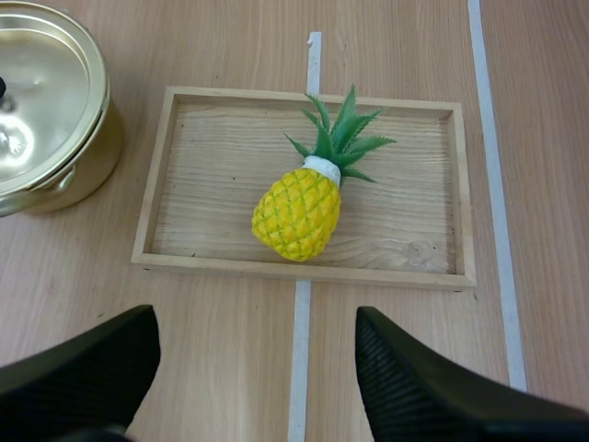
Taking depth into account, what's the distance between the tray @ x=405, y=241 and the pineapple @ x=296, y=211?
0.105 m
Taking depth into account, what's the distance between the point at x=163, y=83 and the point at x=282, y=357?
0.276 m
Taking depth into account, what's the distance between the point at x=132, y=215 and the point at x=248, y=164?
0.109 m
